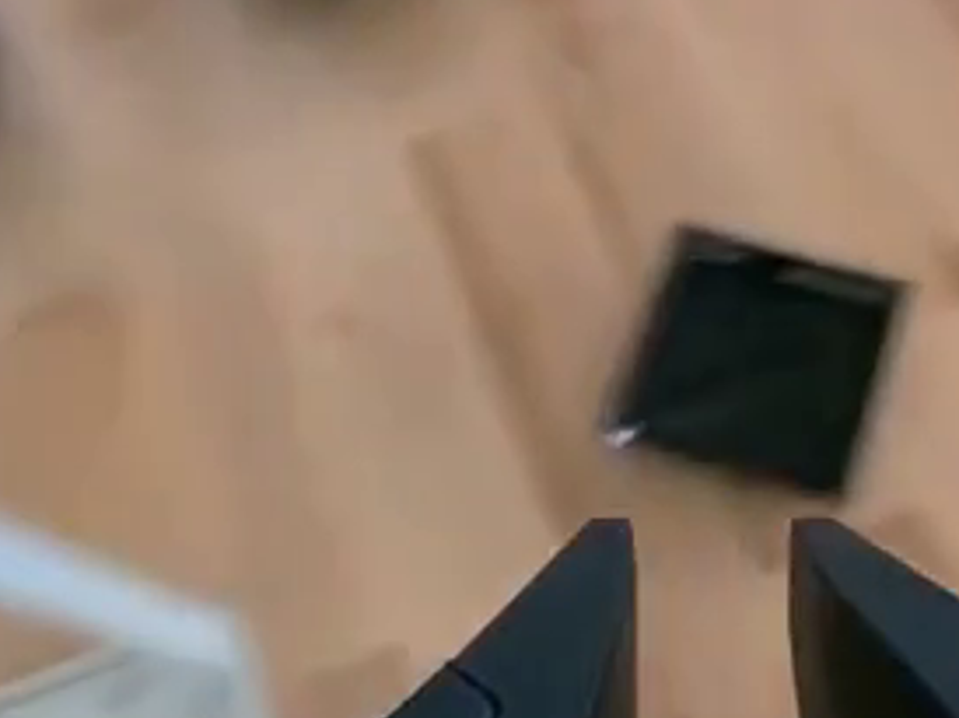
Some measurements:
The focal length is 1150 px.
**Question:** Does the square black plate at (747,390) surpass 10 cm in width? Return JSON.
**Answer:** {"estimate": false}

